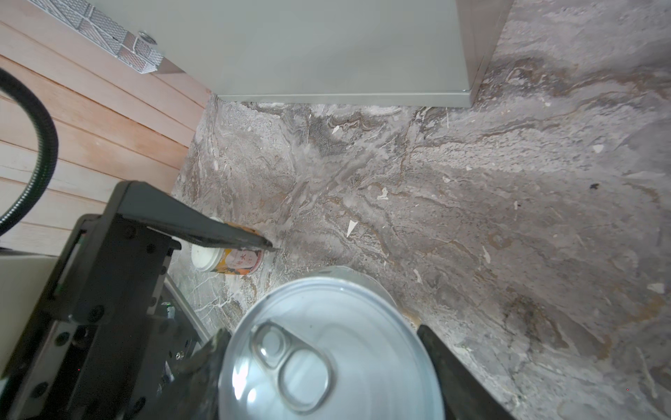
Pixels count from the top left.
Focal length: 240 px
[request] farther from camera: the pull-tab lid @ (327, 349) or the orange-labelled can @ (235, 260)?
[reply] the orange-labelled can
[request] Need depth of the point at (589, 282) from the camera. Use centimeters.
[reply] 14.9 cm
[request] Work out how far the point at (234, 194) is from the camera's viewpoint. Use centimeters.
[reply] 43.0 cm
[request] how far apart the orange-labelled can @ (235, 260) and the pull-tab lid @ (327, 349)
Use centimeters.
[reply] 25.0 cm
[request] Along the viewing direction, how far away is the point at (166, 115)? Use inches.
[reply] 24.9 in
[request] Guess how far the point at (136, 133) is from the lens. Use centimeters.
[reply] 59.6 cm
